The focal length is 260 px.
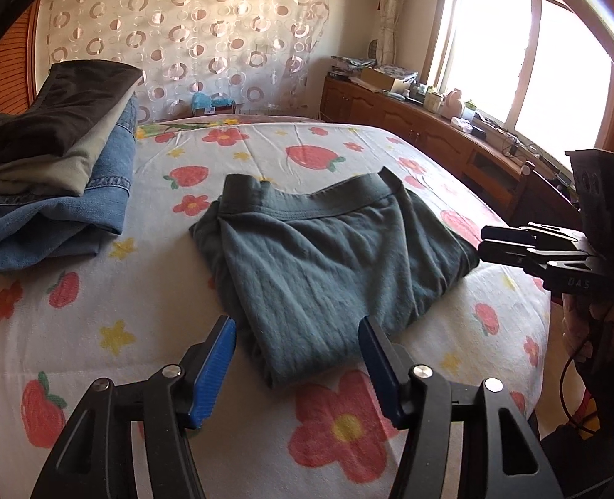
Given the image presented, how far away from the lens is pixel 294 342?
11.9cm

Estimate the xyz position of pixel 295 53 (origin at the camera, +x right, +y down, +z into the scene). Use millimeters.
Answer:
(-74, -1580, 1627)

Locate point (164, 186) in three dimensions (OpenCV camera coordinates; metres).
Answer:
(-0.148, -0.067, 0.235)

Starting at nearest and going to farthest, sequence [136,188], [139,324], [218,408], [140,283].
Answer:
[218,408], [139,324], [140,283], [136,188]

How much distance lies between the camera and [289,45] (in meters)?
1.56

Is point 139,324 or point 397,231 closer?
point 139,324

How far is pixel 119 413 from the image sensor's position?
0.05 meters

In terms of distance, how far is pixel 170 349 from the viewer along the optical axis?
0.12m

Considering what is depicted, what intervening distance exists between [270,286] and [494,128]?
5.790ft

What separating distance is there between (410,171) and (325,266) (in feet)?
0.94

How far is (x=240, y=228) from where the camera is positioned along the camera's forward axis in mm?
165

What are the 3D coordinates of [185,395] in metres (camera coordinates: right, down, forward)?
(-0.037, 0.045, 0.063)

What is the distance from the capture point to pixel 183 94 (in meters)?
1.53

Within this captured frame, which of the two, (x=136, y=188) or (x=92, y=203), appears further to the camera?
(x=136, y=188)

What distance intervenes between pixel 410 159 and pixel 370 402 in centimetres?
40.4

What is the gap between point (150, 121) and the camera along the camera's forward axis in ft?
4.99

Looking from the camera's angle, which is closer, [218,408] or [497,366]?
[218,408]

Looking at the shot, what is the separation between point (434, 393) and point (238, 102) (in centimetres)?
216.2

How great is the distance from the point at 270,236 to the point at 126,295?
0.11 meters

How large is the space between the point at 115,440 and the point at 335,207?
19.6 cm

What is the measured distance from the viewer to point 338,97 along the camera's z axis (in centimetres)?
187.4

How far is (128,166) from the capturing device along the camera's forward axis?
0.600 feet

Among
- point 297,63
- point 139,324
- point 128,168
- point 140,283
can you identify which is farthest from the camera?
point 297,63
